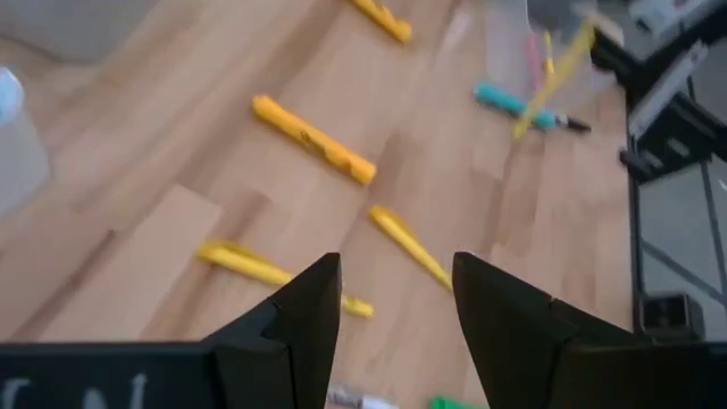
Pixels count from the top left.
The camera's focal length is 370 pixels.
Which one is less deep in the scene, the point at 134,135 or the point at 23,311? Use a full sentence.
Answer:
The nearer to the camera, of the point at 134,135 and the point at 23,311, is the point at 23,311.
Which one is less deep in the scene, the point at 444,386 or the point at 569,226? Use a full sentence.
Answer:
The nearer to the camera, of the point at 444,386 and the point at 569,226, is the point at 444,386.
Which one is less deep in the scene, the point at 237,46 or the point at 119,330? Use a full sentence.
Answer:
The nearer to the camera, of the point at 237,46 and the point at 119,330, is the point at 119,330.
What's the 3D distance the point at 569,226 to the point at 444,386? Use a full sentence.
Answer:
distance from the point at 569,226 to the point at 444,386 is roughly 252 mm
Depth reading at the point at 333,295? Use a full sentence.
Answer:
The camera sees the point at 333,295 at a depth of 88 mm.
